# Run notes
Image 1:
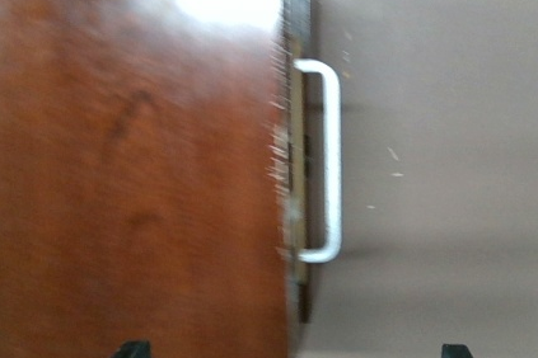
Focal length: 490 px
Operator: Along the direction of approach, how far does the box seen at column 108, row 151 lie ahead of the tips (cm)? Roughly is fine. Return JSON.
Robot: {"estimate_cm": 20}
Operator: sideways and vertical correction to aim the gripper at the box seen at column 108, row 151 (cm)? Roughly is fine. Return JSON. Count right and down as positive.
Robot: {"right_cm": -15, "down_cm": -6}
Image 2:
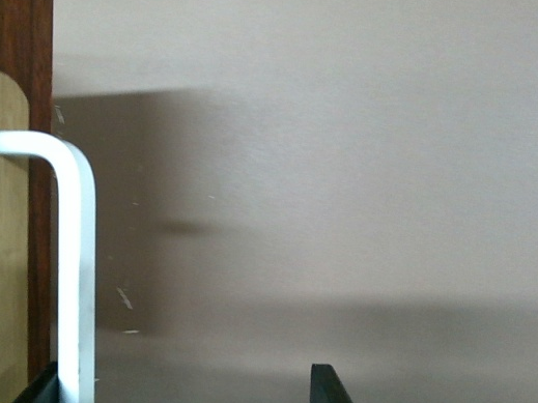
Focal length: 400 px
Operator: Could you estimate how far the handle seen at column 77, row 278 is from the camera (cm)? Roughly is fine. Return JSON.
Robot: {"estimate_cm": 13}
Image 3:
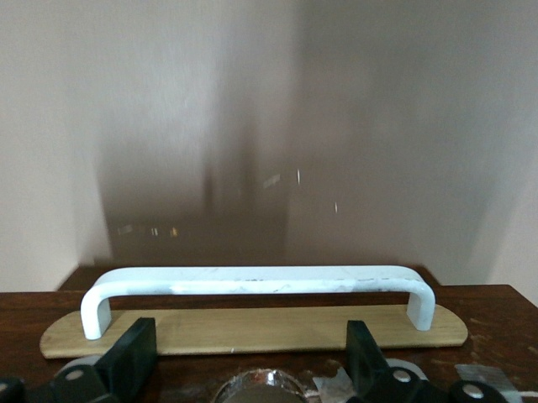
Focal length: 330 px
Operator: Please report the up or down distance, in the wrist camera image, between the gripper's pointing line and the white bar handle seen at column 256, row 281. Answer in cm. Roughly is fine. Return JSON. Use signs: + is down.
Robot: {"down_cm": -2}
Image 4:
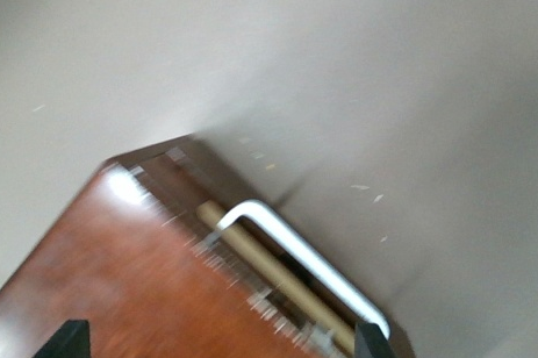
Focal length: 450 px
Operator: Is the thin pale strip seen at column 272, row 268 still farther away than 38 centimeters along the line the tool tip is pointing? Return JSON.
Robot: {"estimate": false}
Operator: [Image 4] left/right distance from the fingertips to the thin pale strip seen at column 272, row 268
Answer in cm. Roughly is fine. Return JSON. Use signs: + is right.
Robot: {"right_cm": 3}
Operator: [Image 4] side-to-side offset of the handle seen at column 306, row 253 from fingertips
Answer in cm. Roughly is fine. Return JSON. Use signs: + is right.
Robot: {"right_cm": 5}
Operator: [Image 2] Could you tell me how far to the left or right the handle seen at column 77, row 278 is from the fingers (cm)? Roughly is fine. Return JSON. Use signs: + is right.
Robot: {"right_cm": -3}
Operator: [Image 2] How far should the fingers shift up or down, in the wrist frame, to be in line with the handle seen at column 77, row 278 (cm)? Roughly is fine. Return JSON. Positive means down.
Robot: {"down_cm": -5}
